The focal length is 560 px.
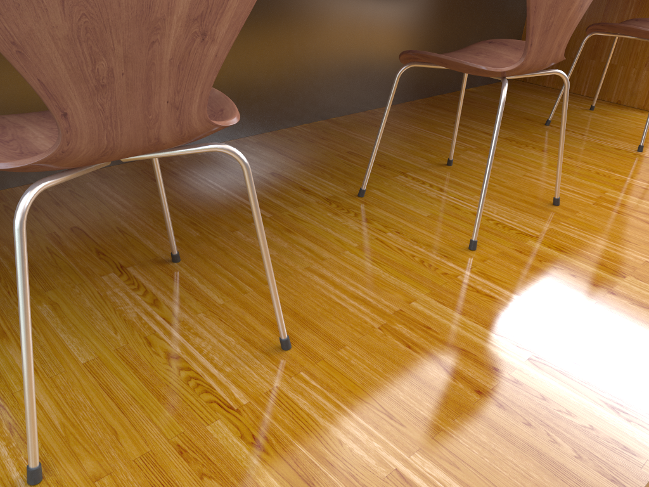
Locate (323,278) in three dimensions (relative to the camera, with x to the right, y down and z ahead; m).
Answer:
(0.00, 0.07, 1.16)

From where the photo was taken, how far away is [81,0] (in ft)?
1.75

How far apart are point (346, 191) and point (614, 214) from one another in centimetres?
73

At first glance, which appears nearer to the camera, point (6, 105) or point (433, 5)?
point (6, 105)

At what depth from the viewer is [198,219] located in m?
1.35

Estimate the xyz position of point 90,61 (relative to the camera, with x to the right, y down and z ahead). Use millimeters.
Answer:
(-238, -186, 573)

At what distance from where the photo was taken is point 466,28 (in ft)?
8.24

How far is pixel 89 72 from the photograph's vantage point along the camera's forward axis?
1.90 ft

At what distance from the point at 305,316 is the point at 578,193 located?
3.35 ft

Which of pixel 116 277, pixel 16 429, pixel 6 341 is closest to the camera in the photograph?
pixel 16 429

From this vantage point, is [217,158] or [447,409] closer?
[447,409]

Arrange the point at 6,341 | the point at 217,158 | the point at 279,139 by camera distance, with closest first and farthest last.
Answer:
the point at 6,341, the point at 217,158, the point at 279,139

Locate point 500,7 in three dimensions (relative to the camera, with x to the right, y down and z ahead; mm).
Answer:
(822, -1103, 2627)

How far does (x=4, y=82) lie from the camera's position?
4.39 ft

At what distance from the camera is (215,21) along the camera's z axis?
0.65 metres

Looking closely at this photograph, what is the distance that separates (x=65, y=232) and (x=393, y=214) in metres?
0.78

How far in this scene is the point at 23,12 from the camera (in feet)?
1.68

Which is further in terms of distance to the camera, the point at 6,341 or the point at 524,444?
the point at 6,341

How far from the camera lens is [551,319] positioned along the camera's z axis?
42.5 inches

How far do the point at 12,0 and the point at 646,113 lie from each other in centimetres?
267

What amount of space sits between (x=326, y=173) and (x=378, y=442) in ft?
3.27

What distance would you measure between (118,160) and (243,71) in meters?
0.49

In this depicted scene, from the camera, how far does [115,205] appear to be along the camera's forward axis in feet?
4.58
